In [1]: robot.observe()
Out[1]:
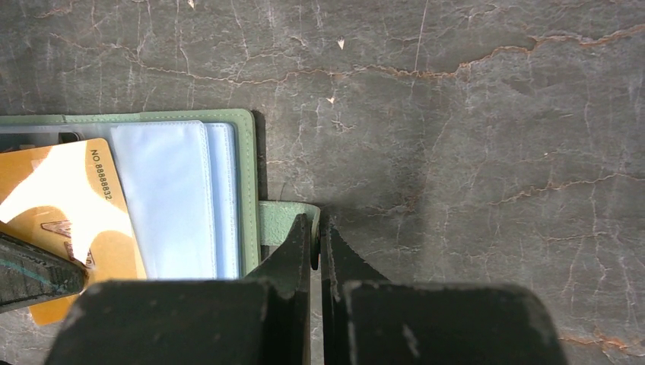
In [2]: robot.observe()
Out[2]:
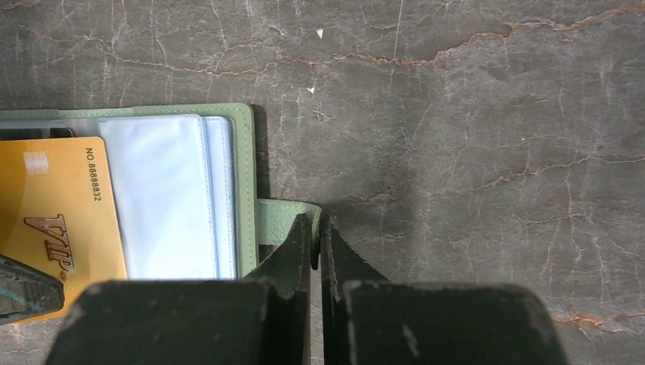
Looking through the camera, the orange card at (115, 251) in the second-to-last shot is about 0.16 m away.
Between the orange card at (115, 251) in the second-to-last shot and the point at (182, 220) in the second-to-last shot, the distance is 0.04 m.
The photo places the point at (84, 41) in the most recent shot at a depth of 0.15 m.
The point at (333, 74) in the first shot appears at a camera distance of 0.14 m.
